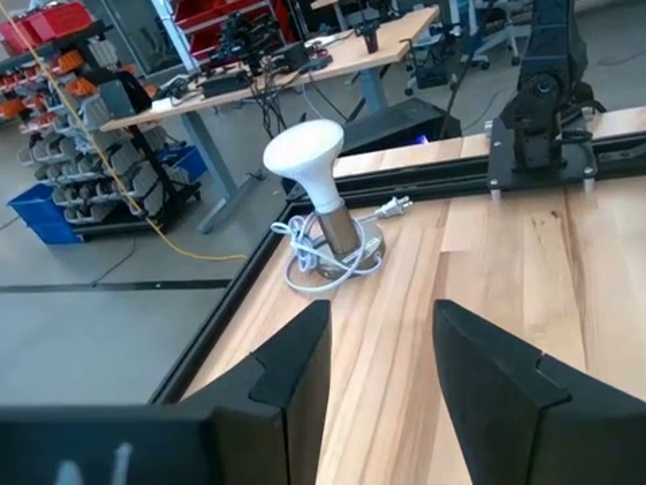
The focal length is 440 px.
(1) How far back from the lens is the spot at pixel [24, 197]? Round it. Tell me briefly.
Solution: Looks like 11 feet.
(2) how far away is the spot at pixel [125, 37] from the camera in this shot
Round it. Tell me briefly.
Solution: Roughly 16 feet from the viewpoint.
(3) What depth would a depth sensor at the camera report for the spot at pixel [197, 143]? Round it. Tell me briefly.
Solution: Somewhere near 9 feet.
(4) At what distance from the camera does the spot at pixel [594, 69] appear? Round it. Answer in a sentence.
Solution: That's 9 feet.
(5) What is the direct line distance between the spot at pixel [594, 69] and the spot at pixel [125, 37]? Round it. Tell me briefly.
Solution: About 15 feet apart.
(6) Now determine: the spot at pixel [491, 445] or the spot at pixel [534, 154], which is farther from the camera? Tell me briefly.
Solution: the spot at pixel [534, 154]
